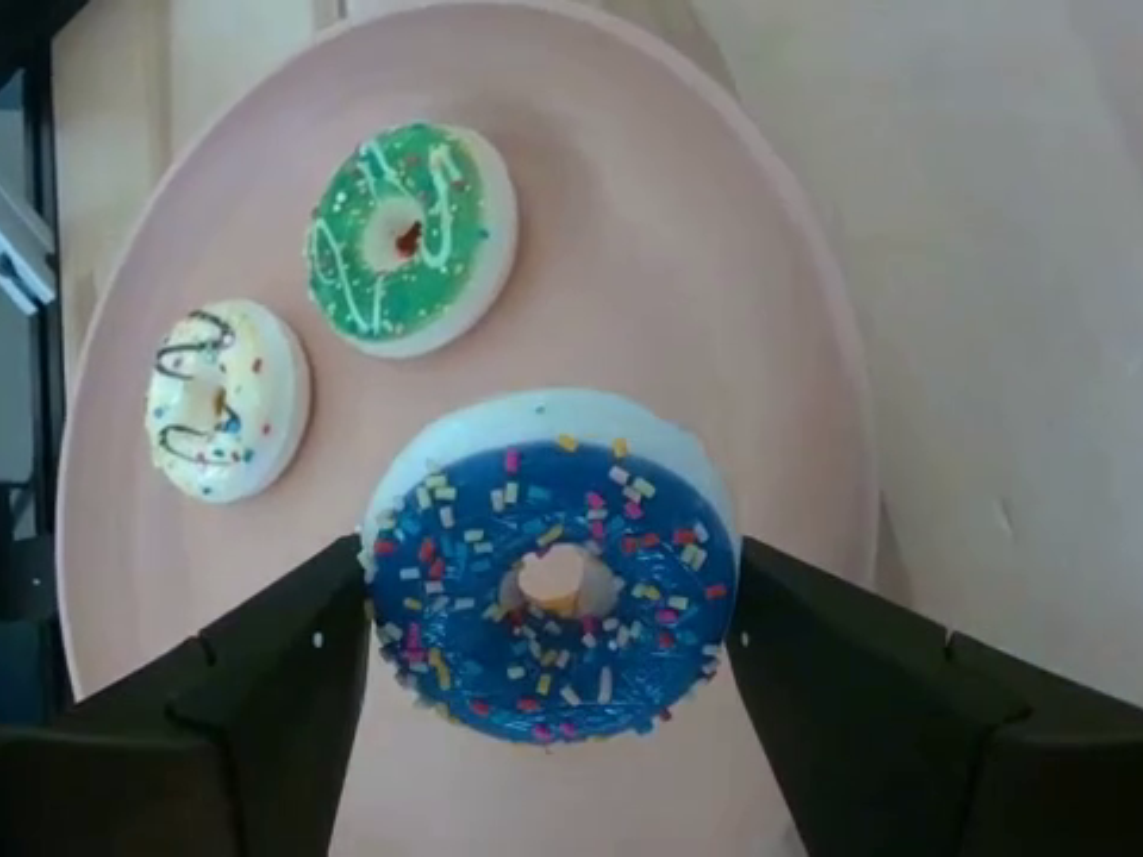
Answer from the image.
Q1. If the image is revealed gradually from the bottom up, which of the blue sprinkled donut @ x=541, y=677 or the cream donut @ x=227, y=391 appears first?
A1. The blue sprinkled donut

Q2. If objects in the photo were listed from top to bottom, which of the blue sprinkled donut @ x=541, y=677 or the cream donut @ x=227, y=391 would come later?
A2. The blue sprinkled donut

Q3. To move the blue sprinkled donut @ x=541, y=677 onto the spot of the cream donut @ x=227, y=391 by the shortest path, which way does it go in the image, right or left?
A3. Left

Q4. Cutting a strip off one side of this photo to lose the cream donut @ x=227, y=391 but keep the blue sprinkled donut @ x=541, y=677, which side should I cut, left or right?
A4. Left

